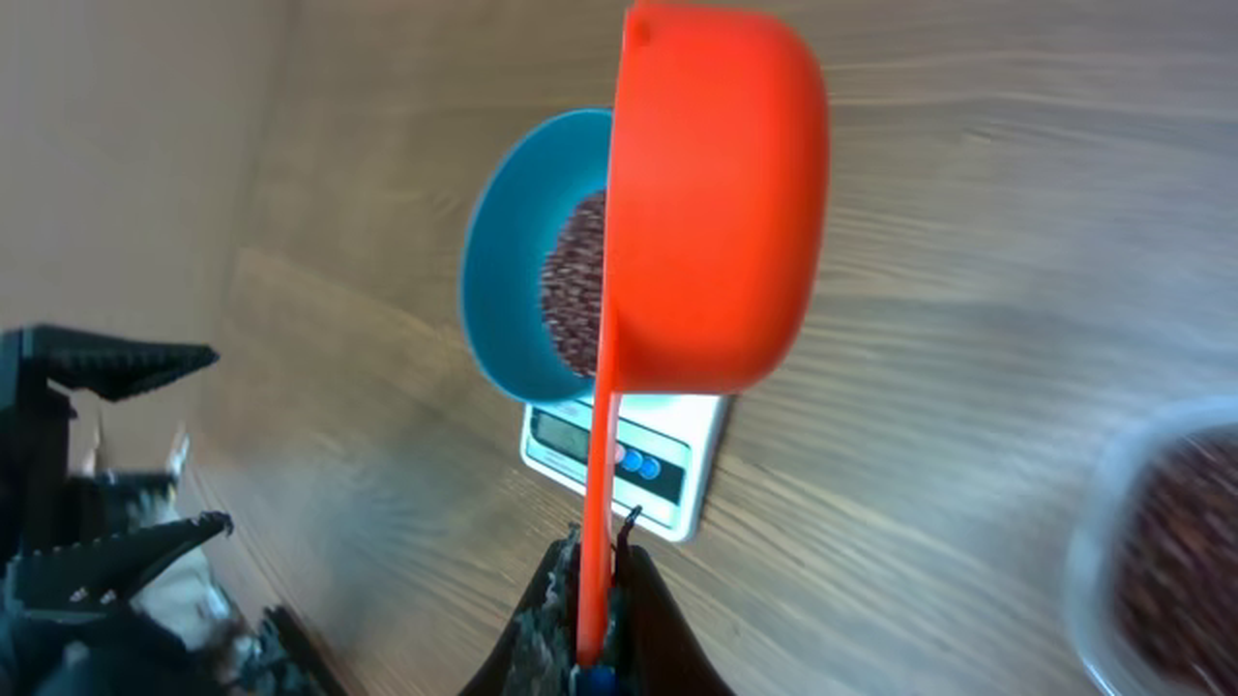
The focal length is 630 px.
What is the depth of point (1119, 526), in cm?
20.9
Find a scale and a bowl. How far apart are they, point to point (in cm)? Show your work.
Scale: at (668, 432), depth ≈ 38.4 cm
Bowl: at (552, 171), depth ≈ 39.9 cm
Offset across the image ≈ 17.9 cm
Depth offset = 39.9 − 38.4 = 1.5 cm
Total distance = √(offset across the image² + depth offset²) = √(17.9² + 1.5²) = 18.0 cm
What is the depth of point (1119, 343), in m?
0.271
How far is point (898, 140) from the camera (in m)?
0.343
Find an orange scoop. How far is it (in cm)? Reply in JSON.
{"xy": [720, 147], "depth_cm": 8.9}
